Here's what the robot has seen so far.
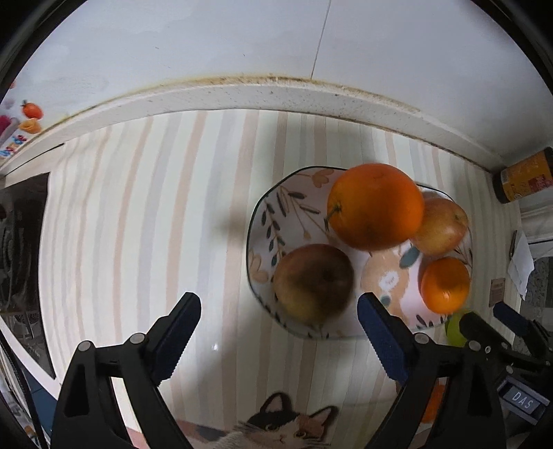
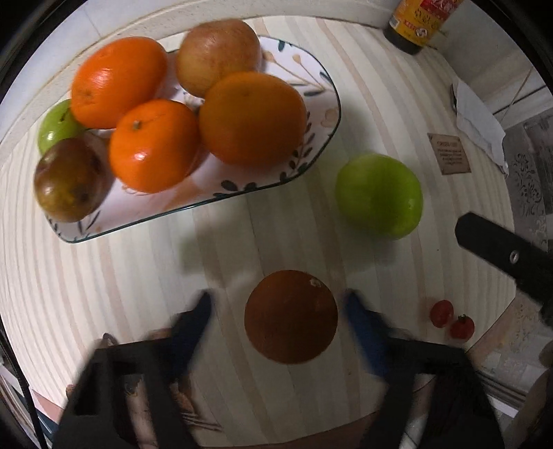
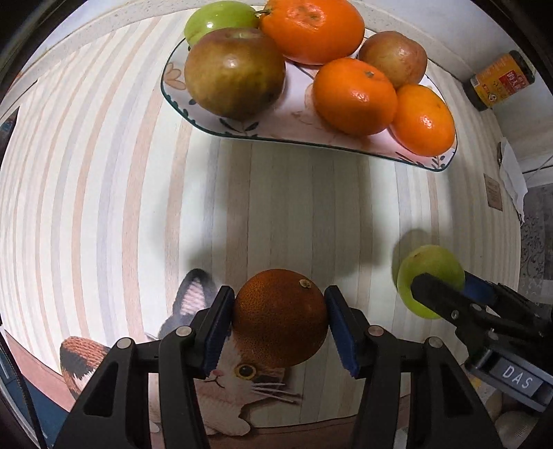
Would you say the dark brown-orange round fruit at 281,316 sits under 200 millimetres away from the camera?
Yes
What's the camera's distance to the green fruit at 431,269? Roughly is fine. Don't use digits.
One hundred ten millimetres
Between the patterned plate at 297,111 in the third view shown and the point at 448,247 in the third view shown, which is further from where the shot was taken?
The point at 448,247 in the third view shown
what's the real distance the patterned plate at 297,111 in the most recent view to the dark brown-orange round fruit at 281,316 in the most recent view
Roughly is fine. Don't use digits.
One hundred thirty-seven millimetres
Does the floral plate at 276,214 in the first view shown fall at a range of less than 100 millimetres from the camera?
No
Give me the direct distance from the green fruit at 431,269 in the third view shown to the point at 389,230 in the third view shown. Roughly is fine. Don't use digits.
Fifty-one millimetres
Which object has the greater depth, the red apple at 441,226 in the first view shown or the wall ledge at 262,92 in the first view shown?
The wall ledge
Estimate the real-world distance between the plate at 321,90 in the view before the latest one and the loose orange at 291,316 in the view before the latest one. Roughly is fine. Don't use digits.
One hundred fifty-three millimetres
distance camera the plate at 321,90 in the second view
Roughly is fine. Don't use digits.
One hundred twenty-nine millimetres
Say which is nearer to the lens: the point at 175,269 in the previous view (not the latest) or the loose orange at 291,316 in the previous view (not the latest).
The loose orange at 291,316 in the previous view (not the latest)
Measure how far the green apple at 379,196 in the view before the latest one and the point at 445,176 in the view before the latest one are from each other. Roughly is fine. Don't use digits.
One hundred thirty-seven millimetres
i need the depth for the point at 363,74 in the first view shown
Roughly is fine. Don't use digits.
One hundred fifty-nine millimetres
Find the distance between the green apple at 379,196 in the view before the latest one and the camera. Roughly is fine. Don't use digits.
One hundred four millimetres
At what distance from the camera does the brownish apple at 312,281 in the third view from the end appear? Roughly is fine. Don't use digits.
One hundred thirty-four millimetres
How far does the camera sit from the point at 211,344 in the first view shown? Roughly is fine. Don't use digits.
One hundred eighty-four millimetres
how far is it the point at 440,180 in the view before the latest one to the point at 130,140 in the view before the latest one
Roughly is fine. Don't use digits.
Two hundred fifty-five millimetres
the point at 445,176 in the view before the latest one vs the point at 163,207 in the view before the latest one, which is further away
The point at 445,176 in the view before the latest one
